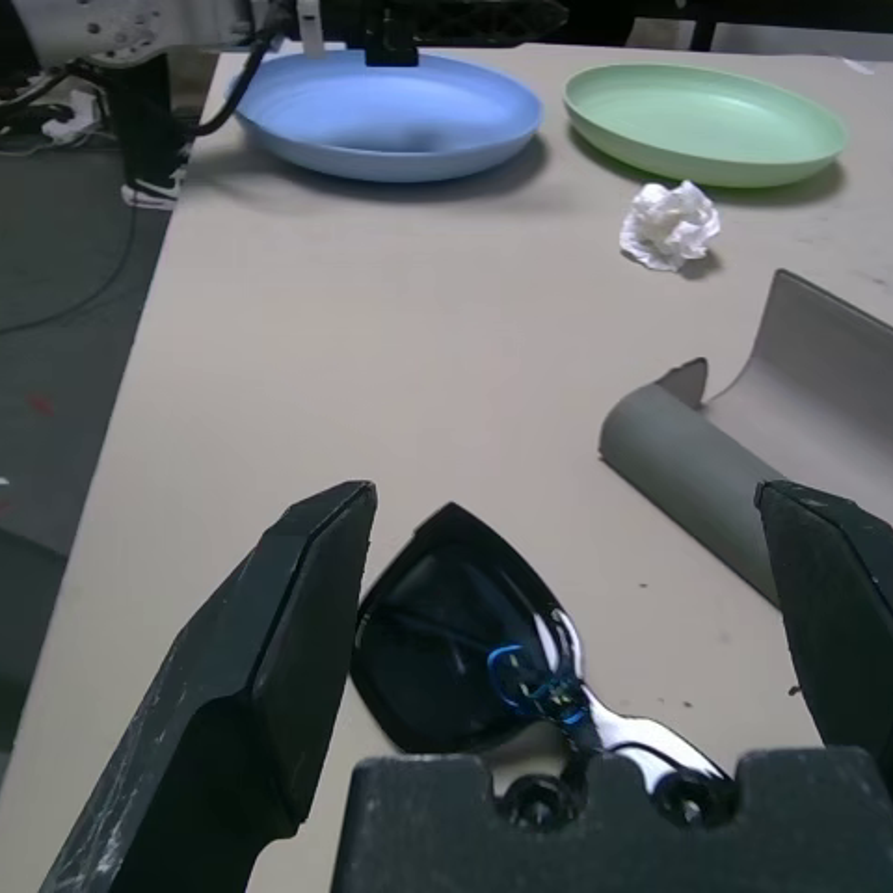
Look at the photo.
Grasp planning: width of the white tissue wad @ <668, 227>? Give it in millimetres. 41
